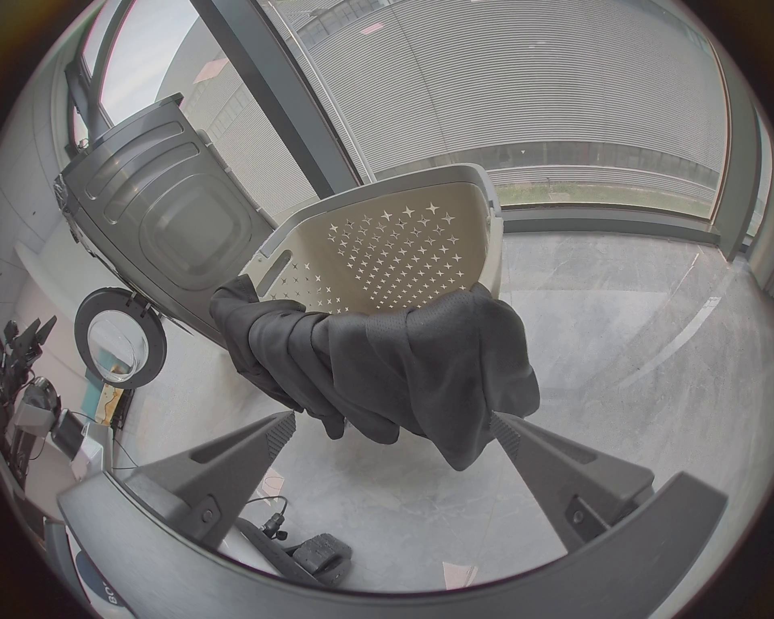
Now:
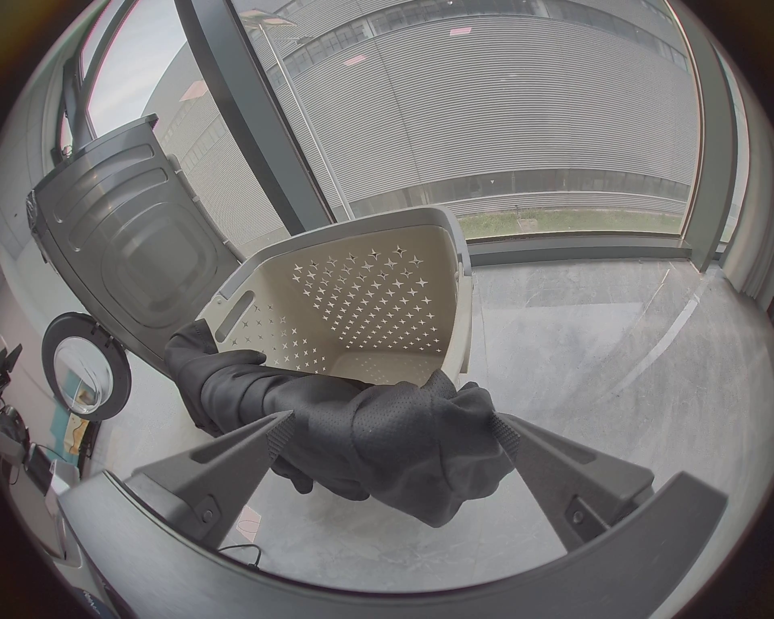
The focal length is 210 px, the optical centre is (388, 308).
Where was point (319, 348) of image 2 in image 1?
[351, 307]
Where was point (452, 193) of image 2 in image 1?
[481, 162]
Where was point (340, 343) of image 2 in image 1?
[371, 303]
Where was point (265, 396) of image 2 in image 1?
[315, 326]
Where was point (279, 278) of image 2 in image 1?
[316, 238]
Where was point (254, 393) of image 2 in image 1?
[302, 326]
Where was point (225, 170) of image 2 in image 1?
[253, 142]
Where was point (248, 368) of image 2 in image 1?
[293, 311]
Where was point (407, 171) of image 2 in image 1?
[436, 136]
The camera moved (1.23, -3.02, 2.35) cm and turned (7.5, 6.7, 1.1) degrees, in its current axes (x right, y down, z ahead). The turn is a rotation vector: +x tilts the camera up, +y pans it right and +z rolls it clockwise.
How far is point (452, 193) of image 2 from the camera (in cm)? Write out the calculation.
Match in image 1: (481, 162)
Lens distortion: too large to triangulate
Depth by eye ≈ 58.5 cm
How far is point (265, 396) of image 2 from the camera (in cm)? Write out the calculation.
Match in image 1: (315, 326)
Lens distortion: too large to triangulate
Depth by eye ≈ 15.2 cm
